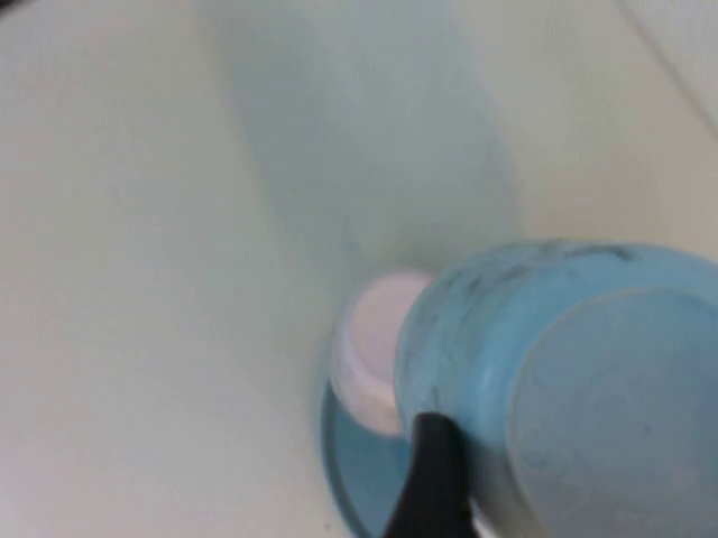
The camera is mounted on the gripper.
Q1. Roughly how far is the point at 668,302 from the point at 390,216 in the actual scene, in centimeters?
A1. About 38.1 centimeters.

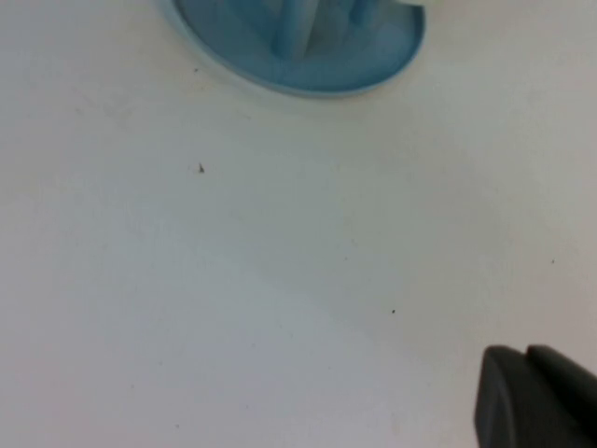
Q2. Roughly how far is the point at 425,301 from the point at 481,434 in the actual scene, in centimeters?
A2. About 22.2 centimeters.

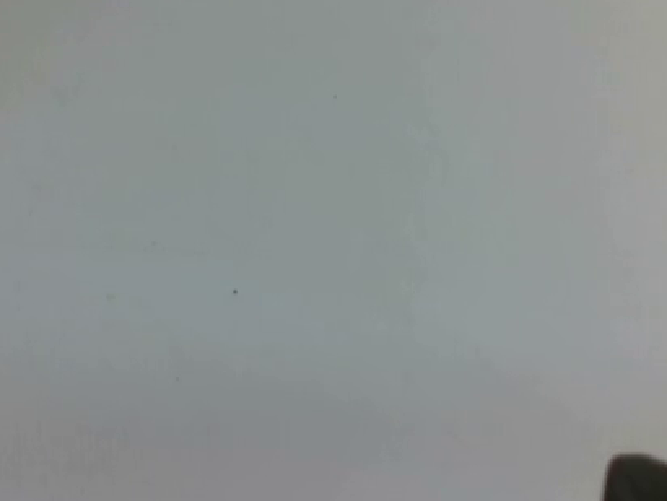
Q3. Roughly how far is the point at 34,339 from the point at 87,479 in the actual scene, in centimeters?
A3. About 5.8 centimeters.

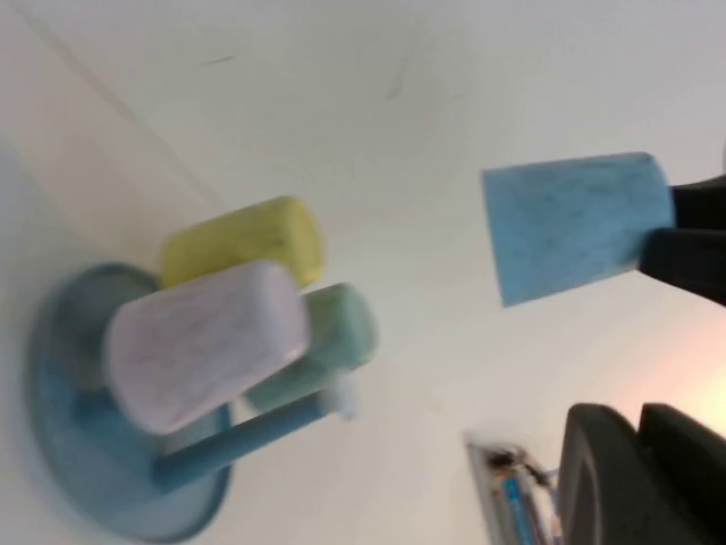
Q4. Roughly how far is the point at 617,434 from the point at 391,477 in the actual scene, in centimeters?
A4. About 73.2 centimeters.

